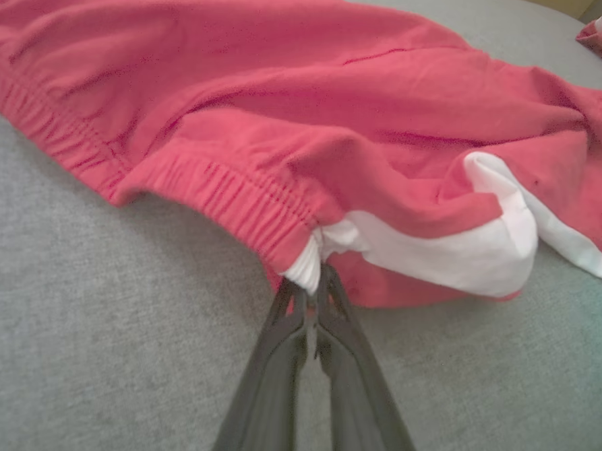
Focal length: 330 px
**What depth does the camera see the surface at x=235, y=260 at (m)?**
0.128 m

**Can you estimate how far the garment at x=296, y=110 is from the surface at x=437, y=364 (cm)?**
12.4 cm

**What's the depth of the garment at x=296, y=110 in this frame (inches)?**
5.8 in

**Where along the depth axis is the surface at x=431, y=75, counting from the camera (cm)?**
15.9 cm

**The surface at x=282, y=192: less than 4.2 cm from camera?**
no

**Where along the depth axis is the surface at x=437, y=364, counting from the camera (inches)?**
5.1 in

